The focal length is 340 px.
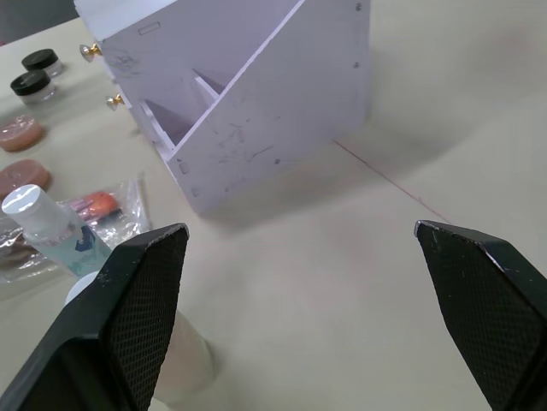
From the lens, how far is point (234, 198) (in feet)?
0.937

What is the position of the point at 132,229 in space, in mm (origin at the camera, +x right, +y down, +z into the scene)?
(-121, 22, 284)

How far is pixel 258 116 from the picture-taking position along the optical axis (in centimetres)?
25.3

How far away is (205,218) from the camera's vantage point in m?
0.275

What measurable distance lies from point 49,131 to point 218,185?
0.304m

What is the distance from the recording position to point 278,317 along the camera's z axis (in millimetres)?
208

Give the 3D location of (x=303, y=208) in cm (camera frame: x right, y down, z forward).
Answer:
(2.2, 0.4, 26.4)

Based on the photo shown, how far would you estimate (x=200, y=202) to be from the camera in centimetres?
27.7

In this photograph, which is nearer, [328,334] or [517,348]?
[517,348]

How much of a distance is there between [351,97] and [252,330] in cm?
21.0

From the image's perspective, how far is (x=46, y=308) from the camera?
0.247 m

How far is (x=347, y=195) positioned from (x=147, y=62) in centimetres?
20.7

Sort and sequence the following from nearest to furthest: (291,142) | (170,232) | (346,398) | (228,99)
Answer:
(170,232) → (346,398) → (228,99) → (291,142)

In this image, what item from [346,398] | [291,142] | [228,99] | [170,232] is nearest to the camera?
[170,232]

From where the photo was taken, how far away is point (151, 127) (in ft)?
0.989

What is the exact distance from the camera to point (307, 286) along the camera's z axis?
218 millimetres

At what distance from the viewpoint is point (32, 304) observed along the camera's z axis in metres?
0.252

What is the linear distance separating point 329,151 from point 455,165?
0.339ft

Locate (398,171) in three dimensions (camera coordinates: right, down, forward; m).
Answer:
(0.100, -0.026, 0.273)

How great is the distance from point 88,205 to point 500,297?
330mm

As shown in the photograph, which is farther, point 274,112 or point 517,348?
point 274,112

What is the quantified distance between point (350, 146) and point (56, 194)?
0.294m

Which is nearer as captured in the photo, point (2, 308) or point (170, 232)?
point (170, 232)
